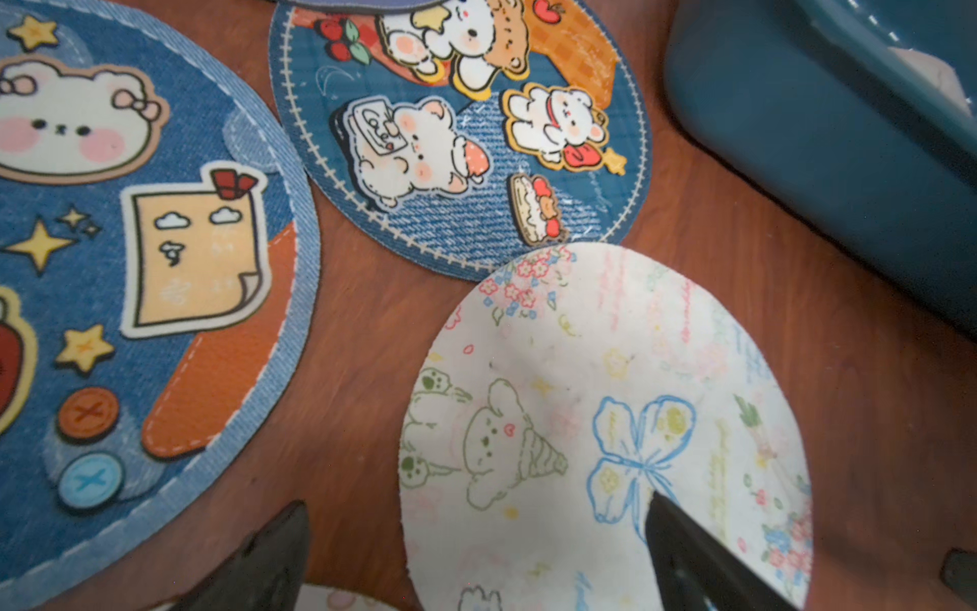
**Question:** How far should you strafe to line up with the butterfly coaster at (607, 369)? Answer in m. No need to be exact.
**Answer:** 0.05 m right

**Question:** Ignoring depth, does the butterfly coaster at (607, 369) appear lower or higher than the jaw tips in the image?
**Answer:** higher

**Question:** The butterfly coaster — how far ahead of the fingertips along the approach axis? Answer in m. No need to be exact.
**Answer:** 0.05 m

